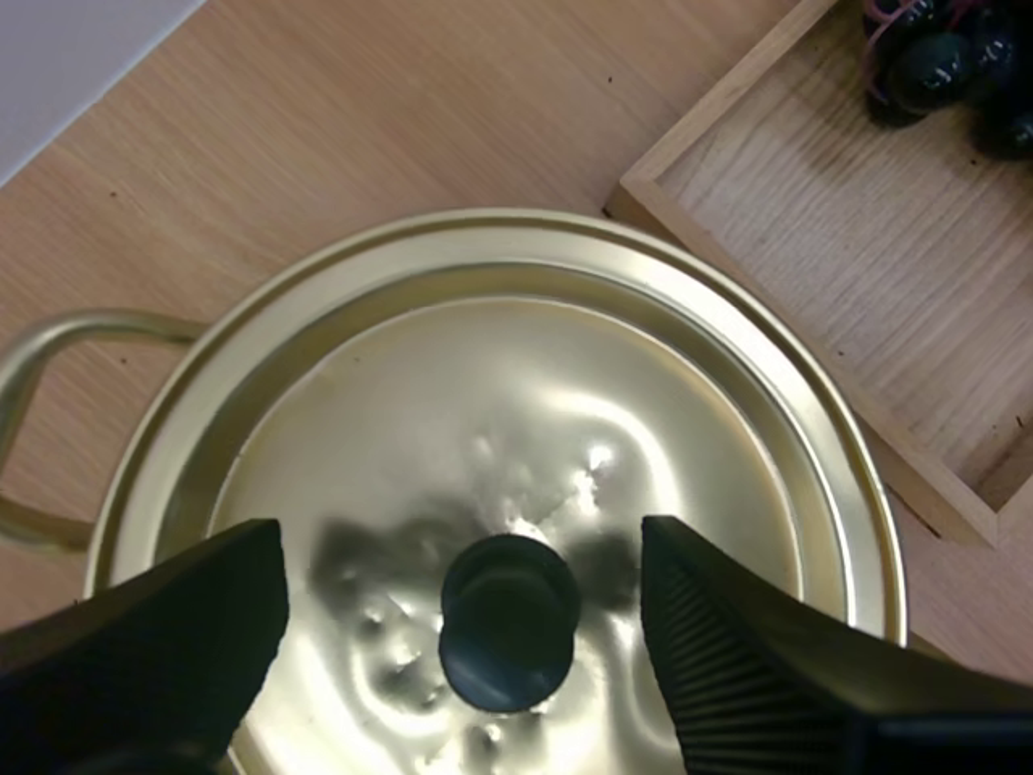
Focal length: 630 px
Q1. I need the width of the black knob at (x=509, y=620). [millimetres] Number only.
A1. 23

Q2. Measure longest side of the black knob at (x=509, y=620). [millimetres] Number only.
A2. 34

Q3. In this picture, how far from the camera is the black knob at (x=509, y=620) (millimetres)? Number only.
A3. 105

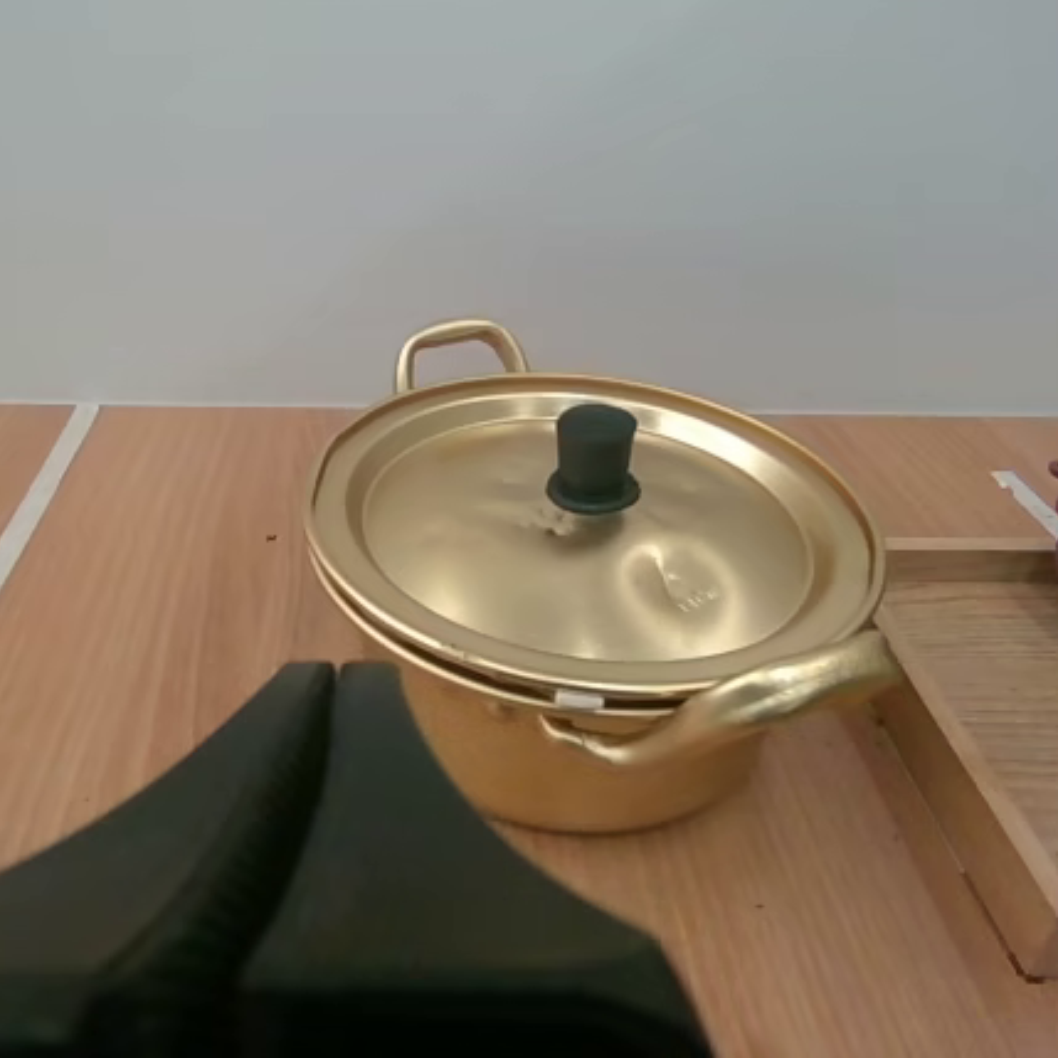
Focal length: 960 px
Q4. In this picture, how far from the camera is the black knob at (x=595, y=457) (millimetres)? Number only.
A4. 273

